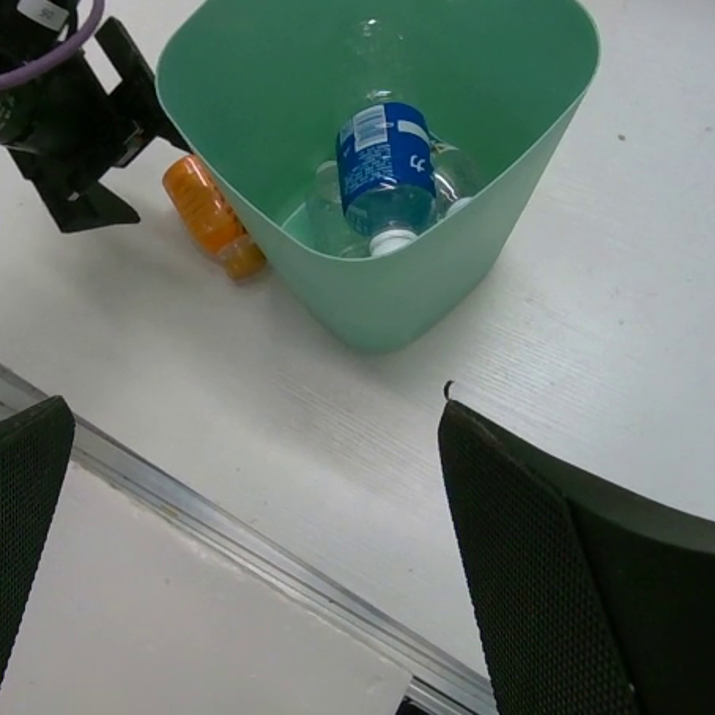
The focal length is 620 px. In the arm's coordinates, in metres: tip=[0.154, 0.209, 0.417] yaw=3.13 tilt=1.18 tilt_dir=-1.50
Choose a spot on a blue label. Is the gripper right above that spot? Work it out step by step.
Blue label: at (385, 140)
Where the gripper would land: (369, 497)
Gap right in the image ≈ 0.032 m
Gap up in the image ≈ 0.208 m
Image right, in the arm's axes = (cos(yaw), sin(yaw)) = (cos(3.13), sin(3.13)) = (-1.000, 0.012)
Image up, in the arm's axes = (-sin(yaw), cos(yaw)) = (-0.012, -1.000)
Move = gap right × image right + gap up × image up = 0.032 × (-1.000, 0.012) + 0.208 × (-0.012, -1.000) = (-0.034, -0.208) m
Target = tip + move = (0.154, 0.209) + (-0.034, -0.208) = (0.120, 0.001) m
Distance to move = √((-0.034)² + (-0.208)²) = 0.211 m
Lined up (within 0.02 m)? 0.211 ≥ 0.02, so no
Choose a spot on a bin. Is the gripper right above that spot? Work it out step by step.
Bin: at (504, 46)
Where the gripper would land: (369, 497)
Gap right in the image ≈ 0.109 m
Gap up in the image ≈ 0.264 m
Image right, in the arm's axes = (cos(yaw), sin(yaw)) = (cos(3.13), sin(3.13)) = (-1.000, 0.012)
Image up, in the arm's axes = (-sin(yaw), cos(yaw)) = (-0.012, -1.000)
Move = gap right × image right + gap up × image up = 0.109 × (-1.000, 0.012) + 0.264 × (-0.012, -1.000) = (-0.112, -0.263) m
Target = tip + move = (0.154, 0.209) + (-0.112, -0.263) = (0.042, -0.054) m
Distance to move = √((-0.112)² + (-0.263)²) = 0.286 m
Lined up (within 0.02 m)? 0.286 ≥ 0.02, so no
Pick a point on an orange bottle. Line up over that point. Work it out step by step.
Orange bottle: at (210, 219)
Where the gripper would land: (369, 497)
Gap right in the image ≈ -0.131 m
Gap up in the image ≈ 0.244 m
Image right, in the arm's axes = (cos(yaw), sin(yaw)) = (cos(3.13), sin(3.13)) = (-1.000, 0.012)
Image up, in the arm's axes = (-sin(yaw), cos(yaw)) = (-0.012, -1.000)
Move = gap right × image right + gap up × image up = -0.131 × (-1.000, 0.012) + 0.244 × (-0.012, -1.000) = (0.128, -0.246) m
Target = tip + move = (0.154, 0.209) + (0.128, -0.246) = (0.282, -0.037) m
Distance to move = √(0.128² + (-0.246)²) = 0.277 m
Lined up already (within 0.02 m)? 0.277 ≥ 0.02, so no
